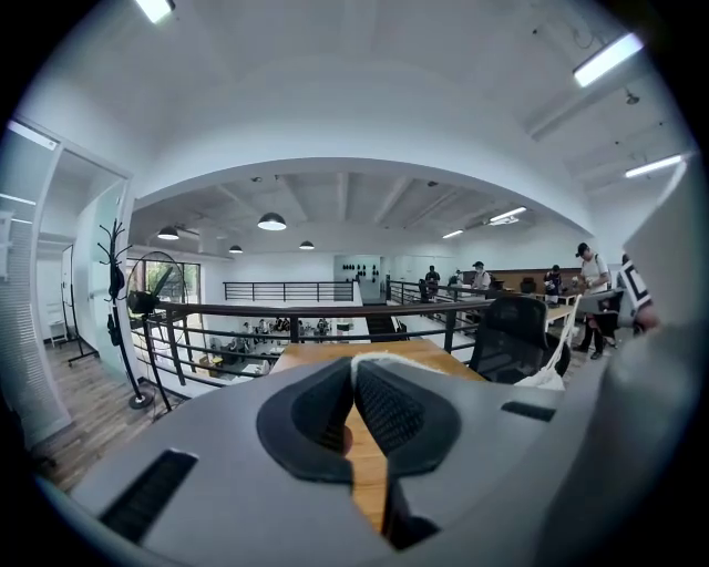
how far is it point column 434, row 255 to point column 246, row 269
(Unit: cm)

About 826.8 centimeters.

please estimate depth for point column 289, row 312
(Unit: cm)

About 118.1 centimeters.

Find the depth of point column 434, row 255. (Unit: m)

About 6.856 meters.

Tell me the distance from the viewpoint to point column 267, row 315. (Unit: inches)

About 45.8 inches.

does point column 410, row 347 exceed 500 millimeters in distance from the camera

Yep.

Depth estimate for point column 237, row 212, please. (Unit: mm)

About 4815 millimeters.

